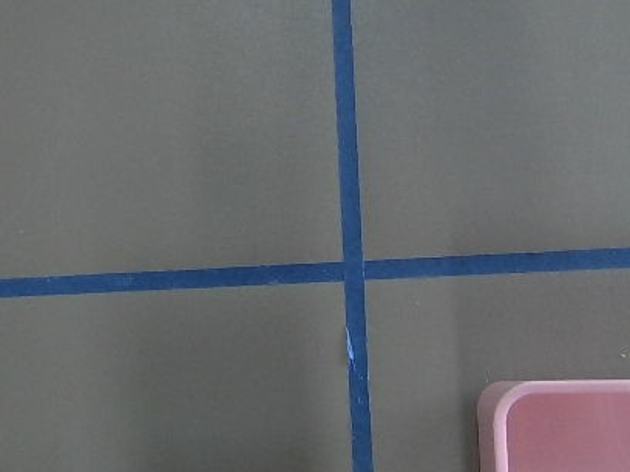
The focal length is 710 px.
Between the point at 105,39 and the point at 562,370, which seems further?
the point at 105,39

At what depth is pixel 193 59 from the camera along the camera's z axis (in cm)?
38.1

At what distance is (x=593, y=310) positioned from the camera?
0.35 metres

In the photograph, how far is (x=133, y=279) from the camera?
371mm

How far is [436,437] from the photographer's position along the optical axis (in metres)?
0.35

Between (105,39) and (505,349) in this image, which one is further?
(105,39)

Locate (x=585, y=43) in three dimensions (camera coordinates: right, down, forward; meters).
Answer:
(0.137, -0.098, 0.367)

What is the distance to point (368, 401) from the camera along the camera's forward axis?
0.36m

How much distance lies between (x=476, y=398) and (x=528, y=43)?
18.1cm

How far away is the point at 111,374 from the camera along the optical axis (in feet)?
1.20

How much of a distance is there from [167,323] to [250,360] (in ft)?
0.16

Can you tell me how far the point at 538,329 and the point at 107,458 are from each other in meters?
0.23

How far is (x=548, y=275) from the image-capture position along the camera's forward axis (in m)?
0.36

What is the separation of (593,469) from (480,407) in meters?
0.06

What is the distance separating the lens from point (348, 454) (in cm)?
35.4

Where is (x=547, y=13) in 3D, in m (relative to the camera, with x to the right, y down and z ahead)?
(0.119, -0.114, 0.370)

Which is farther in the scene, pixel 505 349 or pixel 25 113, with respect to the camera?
pixel 25 113

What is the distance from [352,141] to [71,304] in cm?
17.1

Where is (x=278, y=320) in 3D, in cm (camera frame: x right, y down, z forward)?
(-1.9, 4.3, 36.4)

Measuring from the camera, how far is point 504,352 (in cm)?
35.4
